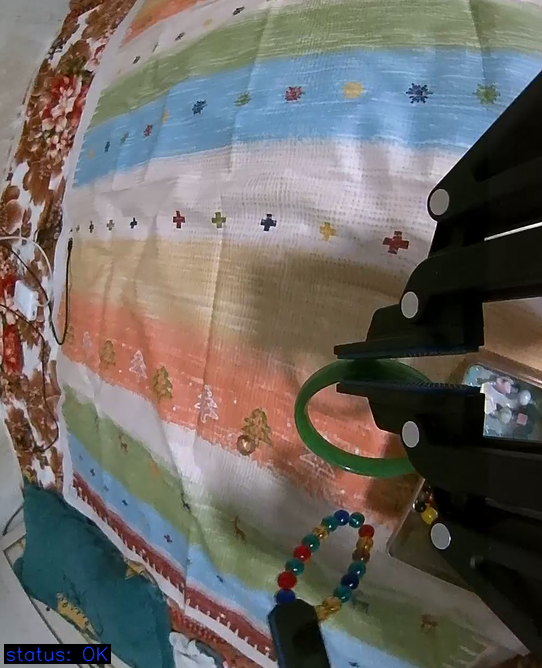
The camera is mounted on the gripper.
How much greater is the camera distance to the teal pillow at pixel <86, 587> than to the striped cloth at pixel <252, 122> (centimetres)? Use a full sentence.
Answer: From the camera, the teal pillow at pixel <86, 587> is more distant than the striped cloth at pixel <252, 122> by 21.6 cm.
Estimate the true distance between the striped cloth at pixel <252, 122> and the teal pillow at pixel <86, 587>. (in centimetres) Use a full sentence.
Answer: Measured point to point, the striped cloth at pixel <252, 122> and the teal pillow at pixel <86, 587> are 90.7 cm apart.
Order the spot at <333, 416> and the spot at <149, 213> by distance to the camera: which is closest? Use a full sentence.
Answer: Of the spot at <333, 416> and the spot at <149, 213>, the camera is closer to the spot at <333, 416>.
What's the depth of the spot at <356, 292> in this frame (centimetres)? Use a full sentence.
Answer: Along the camera's viewing axis, the spot at <356, 292> is 24.7 cm out.
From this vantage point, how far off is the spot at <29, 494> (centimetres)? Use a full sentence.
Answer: Measured from the camera, the spot at <29, 494> is 67.8 cm away.
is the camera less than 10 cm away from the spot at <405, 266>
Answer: no
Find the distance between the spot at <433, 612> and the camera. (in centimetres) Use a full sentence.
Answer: Looking through the camera, the spot at <433, 612> is about 20.1 cm away.
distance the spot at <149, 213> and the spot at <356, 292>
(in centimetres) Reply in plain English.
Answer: Straight-line distance, the spot at <149, 213> to the spot at <356, 292>: 27.8 cm.
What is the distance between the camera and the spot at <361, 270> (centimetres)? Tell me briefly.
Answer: The scene depth at the spot at <361, 270> is 24.3 cm.
